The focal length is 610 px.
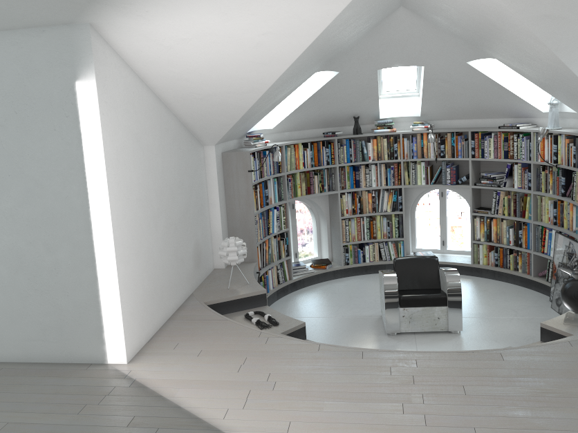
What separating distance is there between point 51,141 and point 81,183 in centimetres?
39

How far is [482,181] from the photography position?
27.6 ft

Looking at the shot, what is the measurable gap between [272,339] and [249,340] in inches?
7.7

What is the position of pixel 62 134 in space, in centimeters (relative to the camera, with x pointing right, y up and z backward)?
(-170, 62, -450)

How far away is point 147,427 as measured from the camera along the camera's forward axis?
3.88 meters

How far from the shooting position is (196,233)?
262 inches

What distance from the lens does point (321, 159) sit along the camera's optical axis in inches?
338

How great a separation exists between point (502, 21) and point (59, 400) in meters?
4.29

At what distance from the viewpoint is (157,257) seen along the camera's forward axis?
5.51m

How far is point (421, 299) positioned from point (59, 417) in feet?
13.2

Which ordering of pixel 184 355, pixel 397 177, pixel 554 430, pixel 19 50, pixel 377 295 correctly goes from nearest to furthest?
pixel 554 430
pixel 19 50
pixel 184 355
pixel 377 295
pixel 397 177

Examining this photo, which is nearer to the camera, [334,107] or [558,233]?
[558,233]

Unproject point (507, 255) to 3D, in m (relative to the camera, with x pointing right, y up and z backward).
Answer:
(2.92, -0.52, -8.36)

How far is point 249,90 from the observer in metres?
5.51

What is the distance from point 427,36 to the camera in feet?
23.1

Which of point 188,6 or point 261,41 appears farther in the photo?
point 261,41

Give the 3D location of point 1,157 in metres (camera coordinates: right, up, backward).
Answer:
(-2.21, 0.45, -4.62)

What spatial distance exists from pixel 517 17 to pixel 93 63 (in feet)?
9.95

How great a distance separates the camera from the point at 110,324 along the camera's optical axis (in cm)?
477

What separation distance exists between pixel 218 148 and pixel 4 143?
9.61 ft

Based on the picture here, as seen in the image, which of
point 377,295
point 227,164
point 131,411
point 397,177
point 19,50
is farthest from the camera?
point 397,177

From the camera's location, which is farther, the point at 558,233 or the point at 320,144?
the point at 320,144

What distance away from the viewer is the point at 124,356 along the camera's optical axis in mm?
4808
